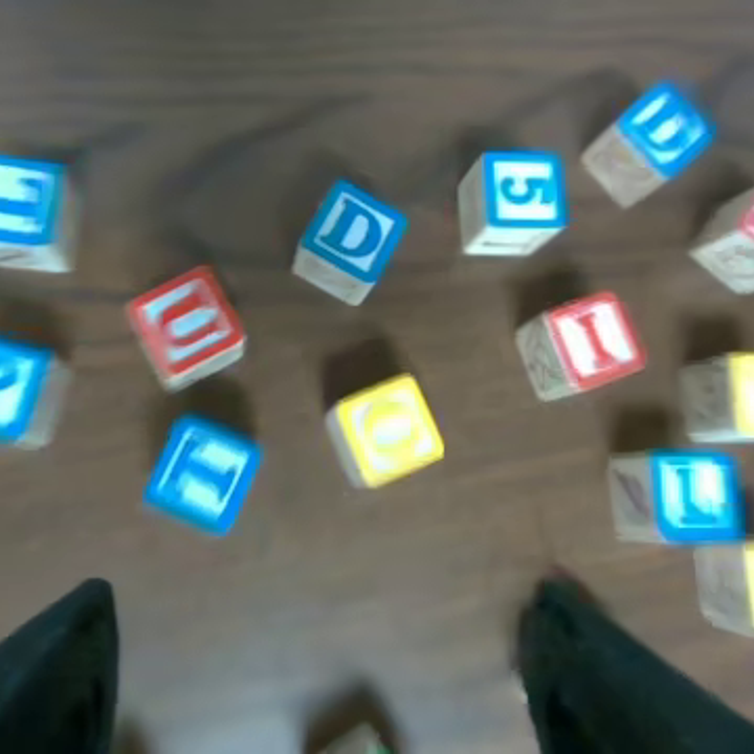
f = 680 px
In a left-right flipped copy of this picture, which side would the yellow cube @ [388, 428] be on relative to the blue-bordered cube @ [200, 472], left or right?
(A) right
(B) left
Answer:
(B)
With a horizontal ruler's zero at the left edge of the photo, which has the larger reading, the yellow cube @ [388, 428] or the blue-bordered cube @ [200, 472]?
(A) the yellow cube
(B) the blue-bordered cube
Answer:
(A)
